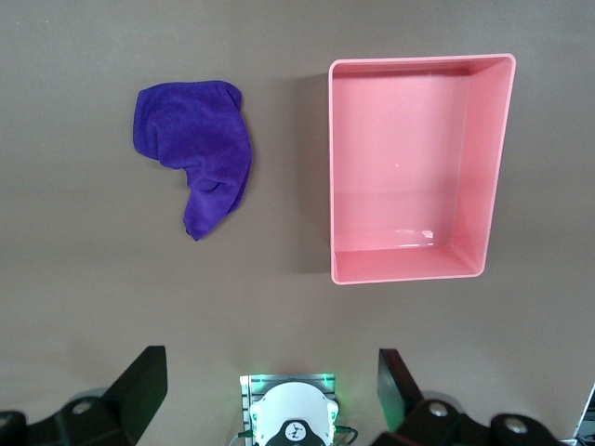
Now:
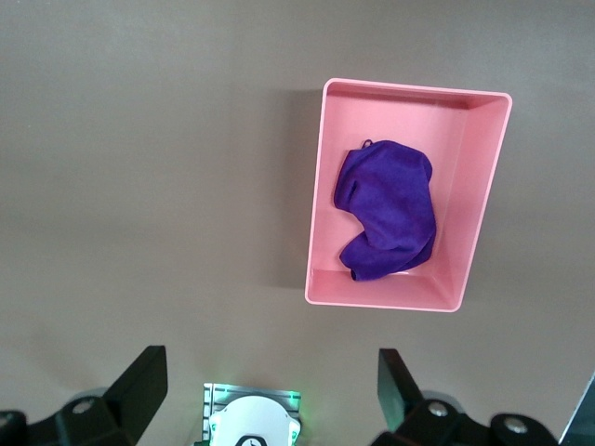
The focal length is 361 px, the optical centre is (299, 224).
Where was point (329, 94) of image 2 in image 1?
[334, 76]
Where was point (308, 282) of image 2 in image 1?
[333, 265]
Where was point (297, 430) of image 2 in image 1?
[335, 410]
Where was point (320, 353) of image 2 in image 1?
[350, 333]
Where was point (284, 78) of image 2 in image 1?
[287, 67]
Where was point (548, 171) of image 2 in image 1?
[555, 127]
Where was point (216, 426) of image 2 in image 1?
[257, 416]
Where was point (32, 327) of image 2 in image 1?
[68, 342]
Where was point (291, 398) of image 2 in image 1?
[325, 380]
